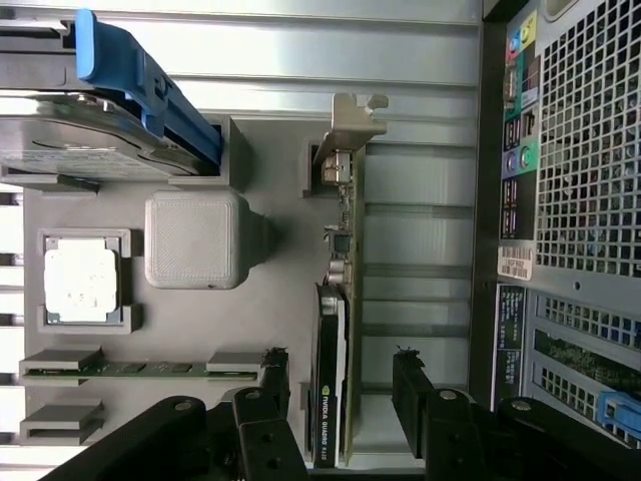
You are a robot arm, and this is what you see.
[INFO] pixel (226, 55) behind pixel (545, 184) (depth): 2.4 in
[INFO] depth at pixel (294, 194): 10.1 in
[INFO] nearest to cam (pixel (198, 172)|pixel (519, 292)): Pixel (198, 172)
[INFO] pixel (581, 236) depth value: 6.8 in
[INFO] estimated 3D distance, pixel (519, 292) to pixel (265, 218): 6.6 in
[INFO] pixel (265, 218) depth estimate: 10.1 in
